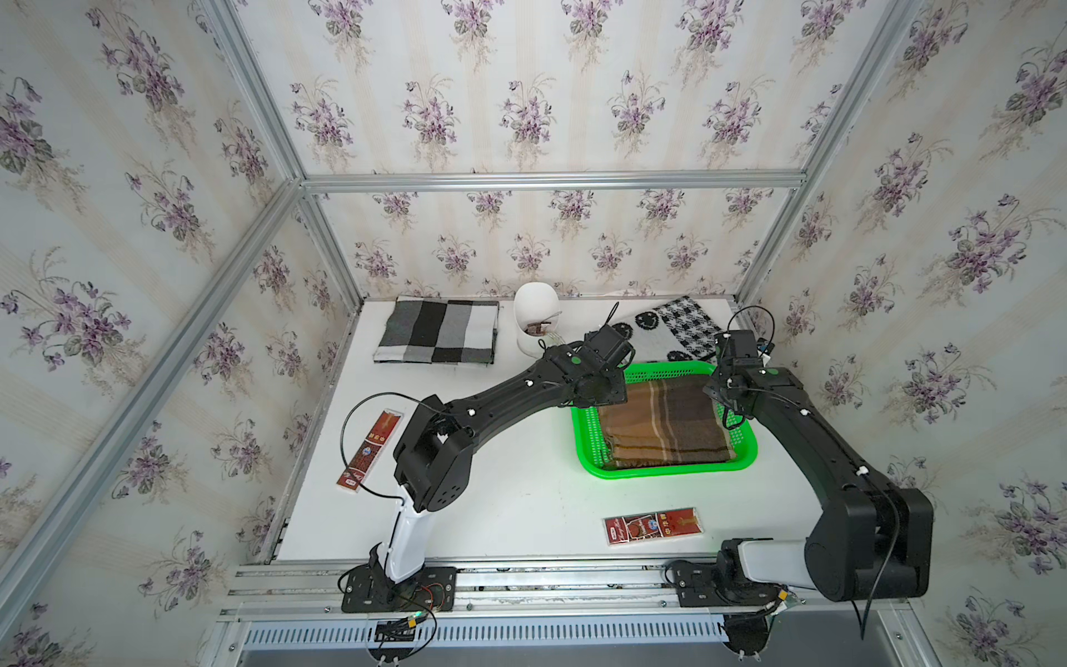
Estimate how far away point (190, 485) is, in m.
0.676
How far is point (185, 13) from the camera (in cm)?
66.7
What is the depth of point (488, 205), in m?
1.051
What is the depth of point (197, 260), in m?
0.695
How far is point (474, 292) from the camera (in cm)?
125.6
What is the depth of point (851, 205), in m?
0.877
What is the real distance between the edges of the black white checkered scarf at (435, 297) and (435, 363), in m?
0.239
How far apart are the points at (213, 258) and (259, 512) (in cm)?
51.1
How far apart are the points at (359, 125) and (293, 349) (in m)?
0.534
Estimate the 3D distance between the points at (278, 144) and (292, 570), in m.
0.869
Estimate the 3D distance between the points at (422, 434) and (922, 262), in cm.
89.1
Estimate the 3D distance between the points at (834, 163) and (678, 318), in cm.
48.7
